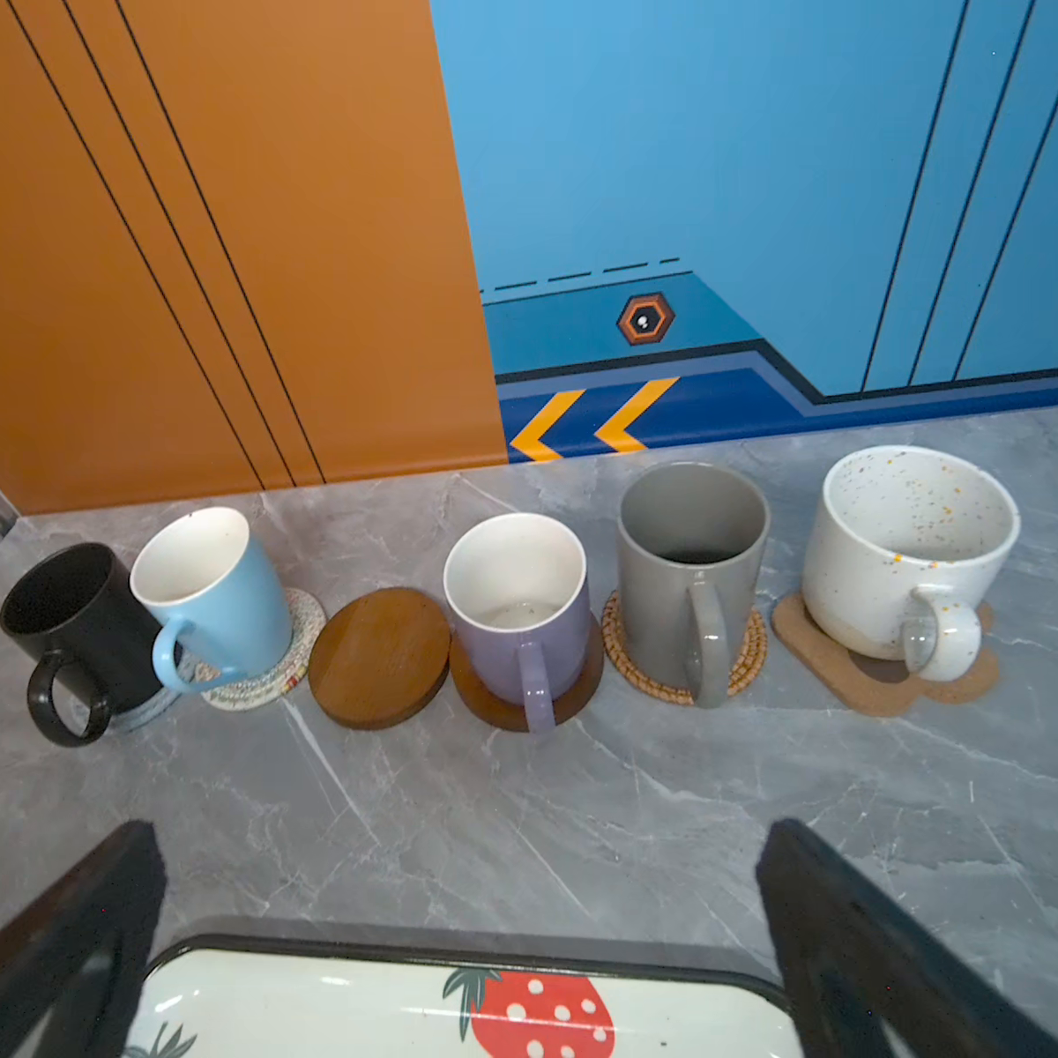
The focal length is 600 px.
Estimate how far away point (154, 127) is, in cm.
43.7
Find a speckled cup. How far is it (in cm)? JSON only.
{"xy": [914, 531], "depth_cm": 37.9}
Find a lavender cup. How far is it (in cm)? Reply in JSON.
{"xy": [515, 575], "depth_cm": 39.5}
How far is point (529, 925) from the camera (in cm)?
31.4
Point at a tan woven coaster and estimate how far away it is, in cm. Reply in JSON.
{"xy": [667, 696], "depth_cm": 38.1}
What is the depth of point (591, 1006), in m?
0.280
